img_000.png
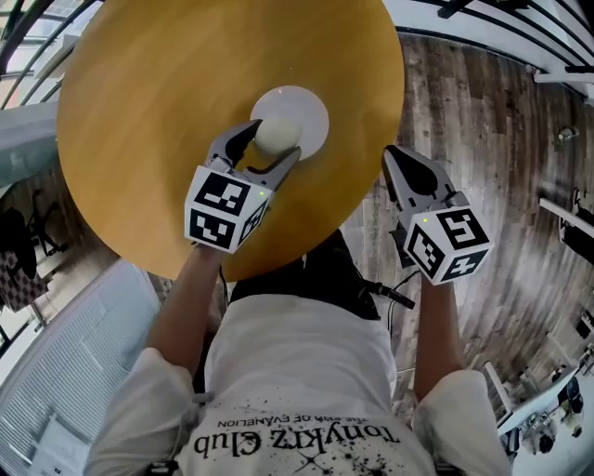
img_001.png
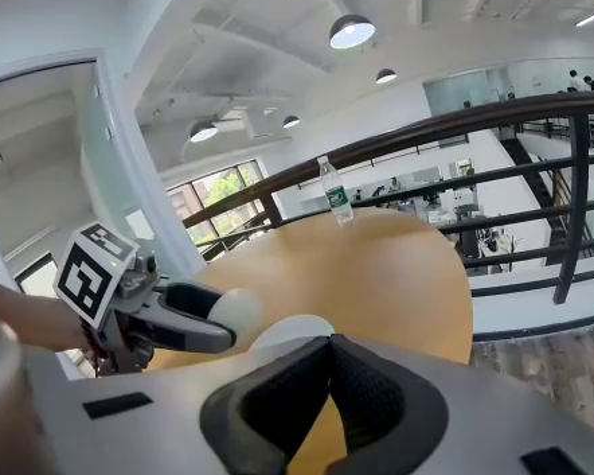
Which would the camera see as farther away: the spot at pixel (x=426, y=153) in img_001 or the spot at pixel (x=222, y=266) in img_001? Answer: spot at pixel (x=426, y=153) in img_001
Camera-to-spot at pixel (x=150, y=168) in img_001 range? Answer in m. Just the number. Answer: 1.26
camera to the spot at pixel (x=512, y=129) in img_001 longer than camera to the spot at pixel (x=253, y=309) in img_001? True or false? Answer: True.
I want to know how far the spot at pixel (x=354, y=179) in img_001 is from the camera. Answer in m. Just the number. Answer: 5.87
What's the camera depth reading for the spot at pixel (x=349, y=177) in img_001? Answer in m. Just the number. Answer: 5.91
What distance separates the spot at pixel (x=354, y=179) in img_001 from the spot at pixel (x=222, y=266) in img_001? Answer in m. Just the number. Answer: 5.75
